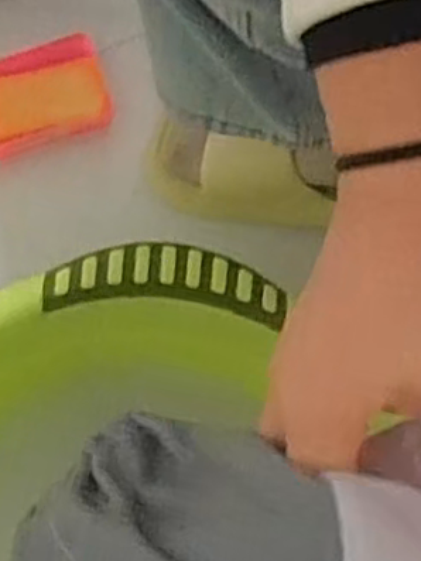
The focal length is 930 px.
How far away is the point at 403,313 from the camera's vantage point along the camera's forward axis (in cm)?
27.3

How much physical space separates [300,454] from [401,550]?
0.04 meters

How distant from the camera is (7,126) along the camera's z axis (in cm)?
72.7

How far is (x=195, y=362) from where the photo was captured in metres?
0.66

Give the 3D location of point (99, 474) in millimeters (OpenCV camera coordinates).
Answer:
(-47, 82, 394)

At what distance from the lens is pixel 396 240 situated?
275 millimetres

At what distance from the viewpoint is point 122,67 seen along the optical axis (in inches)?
31.85

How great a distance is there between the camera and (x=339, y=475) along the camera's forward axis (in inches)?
11.33

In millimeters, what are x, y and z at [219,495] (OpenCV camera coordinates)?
(3, 75, 328)

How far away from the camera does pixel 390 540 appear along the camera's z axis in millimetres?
289

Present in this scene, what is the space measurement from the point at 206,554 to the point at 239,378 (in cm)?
36.0

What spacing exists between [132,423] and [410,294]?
0.19m

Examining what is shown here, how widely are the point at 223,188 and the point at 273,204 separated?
0.04 m

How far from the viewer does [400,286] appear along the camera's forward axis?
27.3 centimetres

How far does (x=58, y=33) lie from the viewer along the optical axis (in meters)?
0.79

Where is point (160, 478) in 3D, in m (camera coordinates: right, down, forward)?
(-0.021, 0.083, 0.391)
